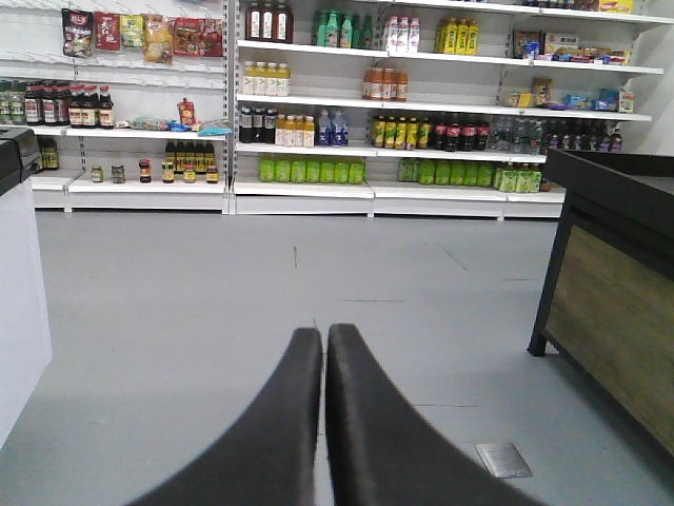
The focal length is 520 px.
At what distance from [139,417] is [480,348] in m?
1.176

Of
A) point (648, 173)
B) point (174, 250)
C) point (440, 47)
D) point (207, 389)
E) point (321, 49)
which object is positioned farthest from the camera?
point (440, 47)

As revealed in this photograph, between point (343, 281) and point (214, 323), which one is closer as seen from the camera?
point (214, 323)

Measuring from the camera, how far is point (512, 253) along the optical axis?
2.862m

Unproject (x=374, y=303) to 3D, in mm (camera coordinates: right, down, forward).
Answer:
(200, 303, 2185)

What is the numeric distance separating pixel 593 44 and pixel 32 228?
3.618m

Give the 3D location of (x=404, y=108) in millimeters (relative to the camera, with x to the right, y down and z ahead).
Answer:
(478, -752, 3196)

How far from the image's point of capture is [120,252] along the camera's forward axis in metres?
2.500

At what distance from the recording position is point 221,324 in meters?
1.935

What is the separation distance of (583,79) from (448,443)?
13.294 ft

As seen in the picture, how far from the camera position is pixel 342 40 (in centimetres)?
302.8

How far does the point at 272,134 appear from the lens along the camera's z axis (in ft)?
10.484

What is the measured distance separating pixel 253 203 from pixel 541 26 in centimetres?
217.5

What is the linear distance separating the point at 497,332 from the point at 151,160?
2.355m

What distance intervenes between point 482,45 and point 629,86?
3.709ft

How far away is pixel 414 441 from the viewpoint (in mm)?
82

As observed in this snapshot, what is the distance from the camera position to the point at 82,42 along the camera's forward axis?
3.012m

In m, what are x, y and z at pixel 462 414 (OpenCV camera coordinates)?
(0.401, 0.543, 1.552)

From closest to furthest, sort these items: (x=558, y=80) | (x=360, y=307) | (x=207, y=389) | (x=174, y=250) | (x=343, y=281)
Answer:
1. (x=207, y=389)
2. (x=360, y=307)
3. (x=343, y=281)
4. (x=174, y=250)
5. (x=558, y=80)

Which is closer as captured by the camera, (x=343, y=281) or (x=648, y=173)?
(x=648, y=173)

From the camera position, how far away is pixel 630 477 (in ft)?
4.495

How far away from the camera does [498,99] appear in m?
3.542

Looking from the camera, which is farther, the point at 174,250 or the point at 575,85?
the point at 575,85
